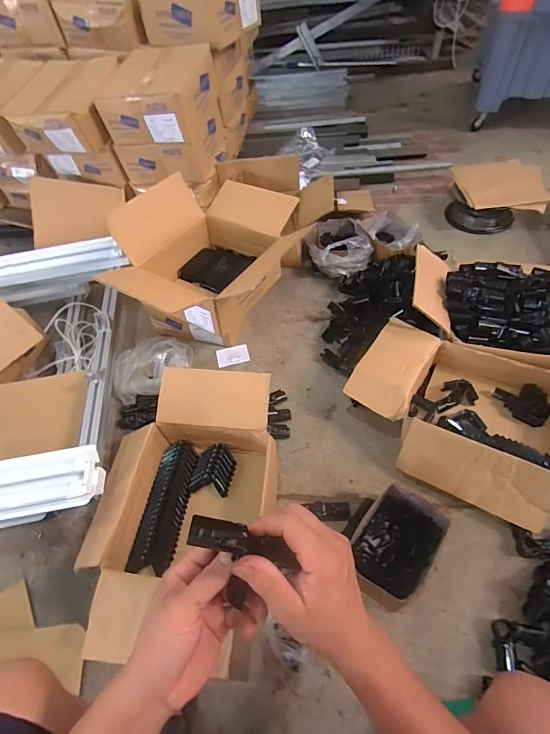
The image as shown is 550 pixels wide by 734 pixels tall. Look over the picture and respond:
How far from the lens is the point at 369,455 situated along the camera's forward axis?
3.037 feet

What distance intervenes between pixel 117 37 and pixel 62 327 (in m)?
1.05

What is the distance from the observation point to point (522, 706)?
1.159 feet

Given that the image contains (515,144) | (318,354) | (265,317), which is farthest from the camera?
(515,144)

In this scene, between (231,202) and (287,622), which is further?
(231,202)

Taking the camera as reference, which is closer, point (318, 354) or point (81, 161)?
point (318, 354)

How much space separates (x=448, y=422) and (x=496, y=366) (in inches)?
7.26

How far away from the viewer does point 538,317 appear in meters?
0.92

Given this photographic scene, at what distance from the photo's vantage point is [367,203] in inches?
60.72

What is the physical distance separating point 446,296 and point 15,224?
171.1 cm

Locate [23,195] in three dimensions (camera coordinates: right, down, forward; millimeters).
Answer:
(-982, -667, 1480)

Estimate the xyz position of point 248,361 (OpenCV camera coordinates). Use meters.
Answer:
(-0.080, -0.017, 1.137)

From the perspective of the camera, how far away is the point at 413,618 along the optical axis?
736mm

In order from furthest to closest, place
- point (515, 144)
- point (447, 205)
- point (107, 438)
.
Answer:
point (515, 144) > point (447, 205) > point (107, 438)

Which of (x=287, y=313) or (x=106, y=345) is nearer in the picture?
(x=106, y=345)

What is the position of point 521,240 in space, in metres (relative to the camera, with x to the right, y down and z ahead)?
(0.913, -0.469, 1.406)

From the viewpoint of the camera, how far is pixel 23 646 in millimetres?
773

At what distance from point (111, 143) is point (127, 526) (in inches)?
46.05

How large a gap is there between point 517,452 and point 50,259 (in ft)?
4.55

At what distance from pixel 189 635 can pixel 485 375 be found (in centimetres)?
88.7

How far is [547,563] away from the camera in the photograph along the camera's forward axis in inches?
29.79

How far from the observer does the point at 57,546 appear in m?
0.86

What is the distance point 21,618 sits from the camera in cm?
80.3
